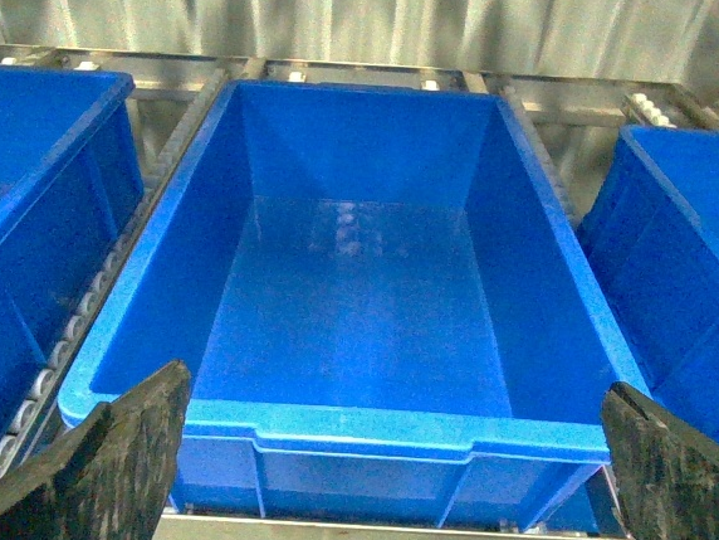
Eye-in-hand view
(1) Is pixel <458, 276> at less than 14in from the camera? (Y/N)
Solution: N
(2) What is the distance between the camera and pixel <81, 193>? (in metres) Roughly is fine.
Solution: roughly 0.53m
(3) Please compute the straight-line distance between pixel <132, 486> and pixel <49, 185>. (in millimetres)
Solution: roughly 472mm
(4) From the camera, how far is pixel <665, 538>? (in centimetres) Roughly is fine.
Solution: roughly 9cm
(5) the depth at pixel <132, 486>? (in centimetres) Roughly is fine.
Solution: roughly 8cm
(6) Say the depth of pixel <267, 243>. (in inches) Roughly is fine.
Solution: roughly 27in
